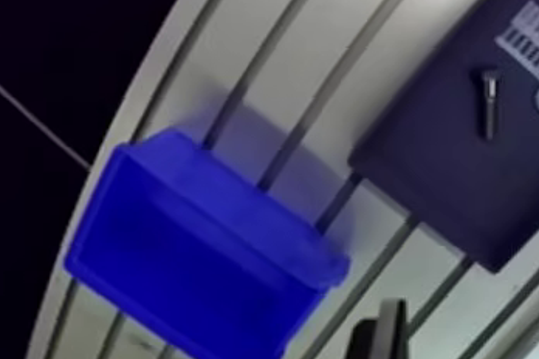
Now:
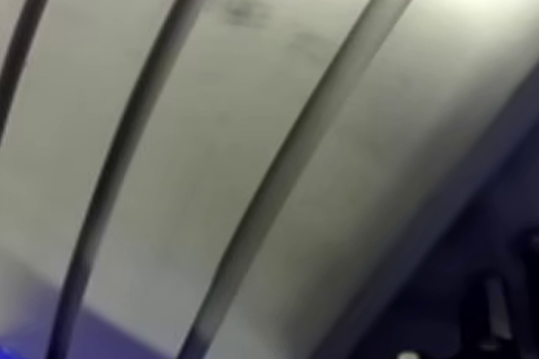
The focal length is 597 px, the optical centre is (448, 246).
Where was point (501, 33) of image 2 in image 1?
out of view
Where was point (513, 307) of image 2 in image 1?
[468, 105]
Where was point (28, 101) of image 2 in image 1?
out of view
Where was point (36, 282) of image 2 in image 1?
[215, 87]
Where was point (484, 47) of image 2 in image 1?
out of view
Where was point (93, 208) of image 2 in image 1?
[261, 48]
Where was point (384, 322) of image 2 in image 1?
[405, 109]
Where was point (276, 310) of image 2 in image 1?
[351, 103]
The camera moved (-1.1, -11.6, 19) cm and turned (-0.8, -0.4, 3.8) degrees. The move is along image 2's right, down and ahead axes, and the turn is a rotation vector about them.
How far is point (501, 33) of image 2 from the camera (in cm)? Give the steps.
Match in image 1: out of view, so can't triangulate
Estimated depth ≈ 15.5 cm
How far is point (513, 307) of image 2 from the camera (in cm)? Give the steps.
Match in image 1: (468, 105)
Lens distortion: small
Without the rotation = (468, 105) rotated by (0.8, 0.4, -3.8) degrees = (463, 95)
Shift in y = 95 − 307 = -212 px
Pixels from centre = 95 − 246 = -151 px
Depth = (focal length × move down − pixels from centre × move ahead) ÷ shift = (597 × (-11.6) − (-151) × 19) ÷ (-212) = (-6925.2 − (-2869)) ÷ (-212) = -4056.2 ÷ (-212) = 19.1 cm
